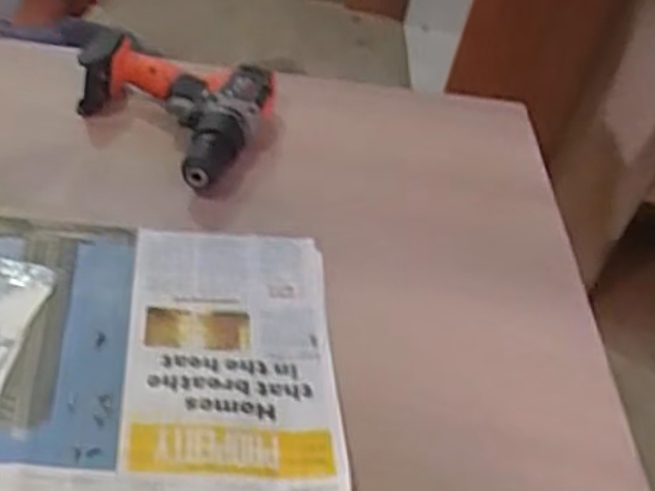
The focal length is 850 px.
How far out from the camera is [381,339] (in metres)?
0.706

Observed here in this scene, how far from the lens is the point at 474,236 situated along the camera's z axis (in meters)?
0.812

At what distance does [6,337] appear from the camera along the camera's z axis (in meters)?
0.617

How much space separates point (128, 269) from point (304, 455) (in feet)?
0.705

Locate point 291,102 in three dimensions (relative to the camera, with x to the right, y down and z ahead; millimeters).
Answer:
(-40, -153, 905)

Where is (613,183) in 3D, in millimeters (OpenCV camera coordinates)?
(495, -112, 1616)

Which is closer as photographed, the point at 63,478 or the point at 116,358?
the point at 63,478

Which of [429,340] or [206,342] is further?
[429,340]

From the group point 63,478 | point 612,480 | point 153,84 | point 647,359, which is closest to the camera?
point 63,478

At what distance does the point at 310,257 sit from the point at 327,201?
0.299 feet

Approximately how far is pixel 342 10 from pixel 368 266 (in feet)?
6.563

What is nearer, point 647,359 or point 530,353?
point 530,353

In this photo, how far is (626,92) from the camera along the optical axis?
5.877ft

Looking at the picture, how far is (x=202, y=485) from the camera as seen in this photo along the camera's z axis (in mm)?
565

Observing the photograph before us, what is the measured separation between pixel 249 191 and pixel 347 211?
96 millimetres

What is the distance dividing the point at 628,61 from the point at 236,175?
1.300m

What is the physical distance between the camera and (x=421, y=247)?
0.801 metres

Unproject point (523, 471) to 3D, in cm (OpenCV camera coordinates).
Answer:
(13.1, 15.5, 62.5)

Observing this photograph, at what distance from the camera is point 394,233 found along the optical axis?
31.96 inches

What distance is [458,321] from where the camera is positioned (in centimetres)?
73.5

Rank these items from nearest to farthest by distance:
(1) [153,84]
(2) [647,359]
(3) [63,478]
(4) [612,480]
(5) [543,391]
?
1. (3) [63,478]
2. (4) [612,480]
3. (5) [543,391]
4. (1) [153,84]
5. (2) [647,359]

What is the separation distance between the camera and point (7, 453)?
0.545 m

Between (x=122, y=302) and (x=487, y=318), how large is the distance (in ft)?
0.990
